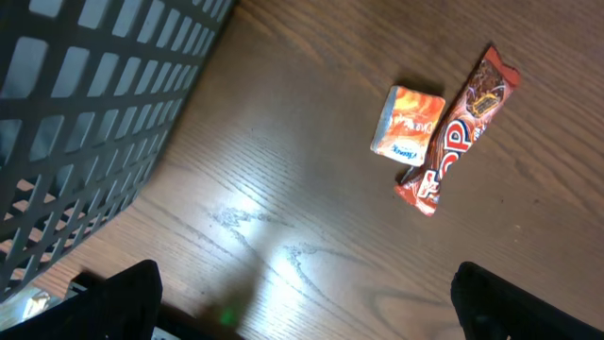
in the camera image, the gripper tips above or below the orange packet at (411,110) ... below
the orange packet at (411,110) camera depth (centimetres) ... 30.8
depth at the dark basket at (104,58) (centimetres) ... 16.5
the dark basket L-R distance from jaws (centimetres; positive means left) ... 10.8
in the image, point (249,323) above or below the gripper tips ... below
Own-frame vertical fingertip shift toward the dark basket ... up
